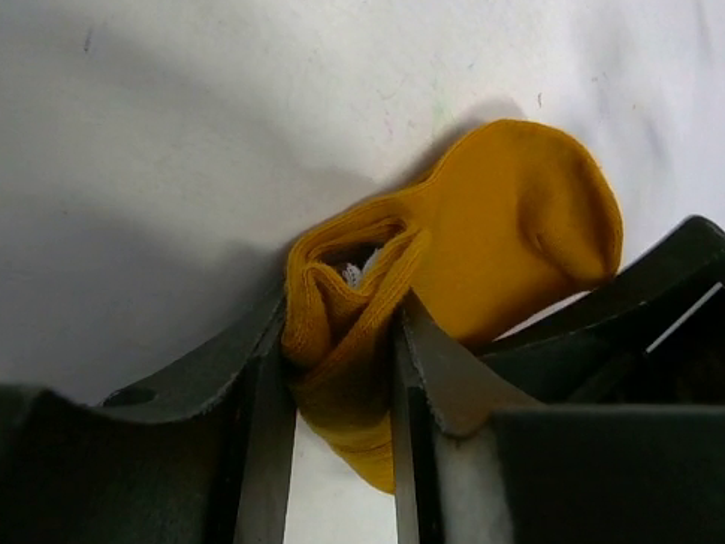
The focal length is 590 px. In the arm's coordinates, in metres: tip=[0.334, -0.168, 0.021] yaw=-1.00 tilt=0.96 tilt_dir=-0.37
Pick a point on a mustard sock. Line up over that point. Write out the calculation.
Mustard sock: at (510, 229)
Going straight down, the gripper lands at: (346, 291)
Offset right in the picture ≈ 0.075 m
Offset up in the picture ≈ -0.004 m
Picture right, in the arm's axes = (cos(yaw), sin(yaw)) = (cos(-1.00), sin(-1.00)) = (0.540, -0.841)
Picture up, in the arm's axes = (-sin(yaw), cos(yaw)) = (0.841, 0.540)
Move = offset right × picture right + offset up × picture up = 0.075 × (0.540, -0.841) + (-0.004) × (0.841, 0.540) = (0.037, -0.065) m
New position = tip + move = (0.334, -0.168) + (0.037, -0.065) = (0.371, -0.233) m
Distance to move = √(0.037² + (-0.065)²) = 0.075 m
Lined up already (within 0.02 m)? 0.075 ≥ 0.02, so no
